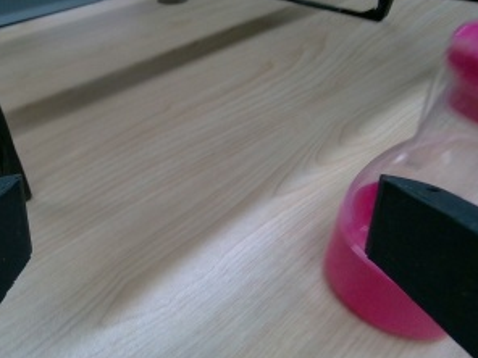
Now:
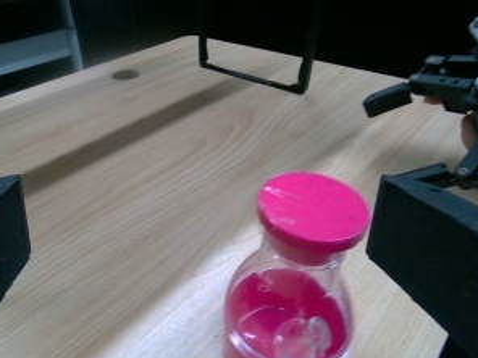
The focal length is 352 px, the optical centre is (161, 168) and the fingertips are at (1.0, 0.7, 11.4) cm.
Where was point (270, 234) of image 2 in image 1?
out of view
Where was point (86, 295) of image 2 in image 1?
[152, 209]
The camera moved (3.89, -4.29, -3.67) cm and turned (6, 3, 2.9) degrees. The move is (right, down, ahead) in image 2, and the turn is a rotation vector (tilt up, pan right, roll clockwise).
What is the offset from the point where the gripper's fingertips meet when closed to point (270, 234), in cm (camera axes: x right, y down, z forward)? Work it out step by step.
Match in image 1: out of view, so can't triangulate
Depth by eye ~ 13.9 cm
Right of the camera = (x - centre x) * depth / focal length = (270 - 161) * 13.9 / 352 = 4.3 cm
Down from the camera = (y - centre y) * depth / focal length = (234 - 168) * 13.9 / 352 = 2.6 cm
From the fingertips = (right, down, depth) - fingertips = (4.3, 2.6, 13.9) - (1.0, 0.7, 11.4) = (3.3, 1.9, 2.5) cm
Between the fingers? no
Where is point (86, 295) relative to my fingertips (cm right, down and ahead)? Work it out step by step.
Match in image 1: (152, 209)
Lens distortion: small
Without the rotation = (152, 209) rotated by (-6, -3, -2.9) degrees = (136, 248)
Disparity in x = 136 - 86 = 50 px
Pixels from centre = 136 - 161 = -25 px
Depth = (focal length * move right - pixels from centre * move ahead) / disparity = (352 * 3.89 - (-25) * (-3.67)) / 50 = (1369.28 - 91.75) / 50 = 1277.53 / 50 = 25.6 cm
Right of the camera ~ -5.5 cm
Down from the camera ~ 9.4 cm
From the fingertips = (right, down, depth) - fingertips = (-5.5, 9.4, 25.6) - (1.0, 0.7, 11.4) = (-6.5, 8.7, 14.2) cm
Between the fingers? no
